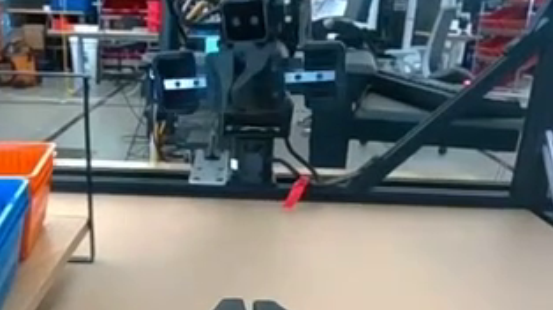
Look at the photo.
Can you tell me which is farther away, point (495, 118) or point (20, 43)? point (20, 43)
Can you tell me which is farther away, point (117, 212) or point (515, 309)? point (117, 212)
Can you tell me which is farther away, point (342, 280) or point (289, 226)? point (289, 226)
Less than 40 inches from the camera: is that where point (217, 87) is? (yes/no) yes
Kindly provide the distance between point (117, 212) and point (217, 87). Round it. 7 inches
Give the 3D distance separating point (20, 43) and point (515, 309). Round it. 137 inches
